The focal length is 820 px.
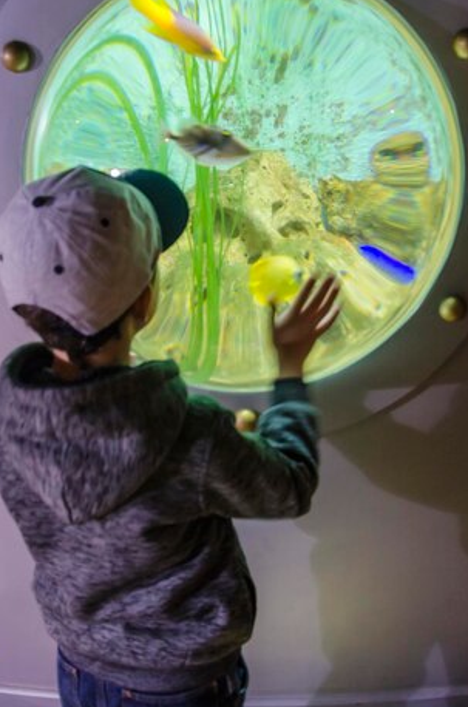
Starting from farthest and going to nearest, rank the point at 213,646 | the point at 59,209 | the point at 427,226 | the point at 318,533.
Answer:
1. the point at 318,533
2. the point at 427,226
3. the point at 213,646
4. the point at 59,209

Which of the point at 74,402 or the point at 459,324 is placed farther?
the point at 459,324

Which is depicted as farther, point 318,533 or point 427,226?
point 318,533

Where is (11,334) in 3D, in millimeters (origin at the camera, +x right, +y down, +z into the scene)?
(-293, -26, 1074)

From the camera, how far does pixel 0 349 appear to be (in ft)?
3.57

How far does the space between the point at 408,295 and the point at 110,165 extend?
15.8 inches

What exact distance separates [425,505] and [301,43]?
0.64 metres

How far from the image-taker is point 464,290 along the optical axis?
3.30 ft

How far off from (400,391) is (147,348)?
1.09ft

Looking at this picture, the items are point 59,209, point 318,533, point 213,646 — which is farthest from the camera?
point 318,533

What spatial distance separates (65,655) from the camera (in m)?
0.89

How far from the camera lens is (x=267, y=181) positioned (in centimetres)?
97

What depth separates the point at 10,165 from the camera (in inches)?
38.0

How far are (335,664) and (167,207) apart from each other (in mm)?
766

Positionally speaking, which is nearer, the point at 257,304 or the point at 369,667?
the point at 257,304

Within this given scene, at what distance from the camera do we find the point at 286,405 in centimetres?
84

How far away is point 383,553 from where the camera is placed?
118 centimetres

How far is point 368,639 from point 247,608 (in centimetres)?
48

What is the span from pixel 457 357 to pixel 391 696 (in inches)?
21.7

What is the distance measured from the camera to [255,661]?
4.10 ft

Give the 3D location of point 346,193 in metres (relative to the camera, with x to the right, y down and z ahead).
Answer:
(0.14, -0.19, 0.97)

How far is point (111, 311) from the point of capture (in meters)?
0.71

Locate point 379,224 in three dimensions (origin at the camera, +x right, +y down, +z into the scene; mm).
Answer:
(178, -158, 990)
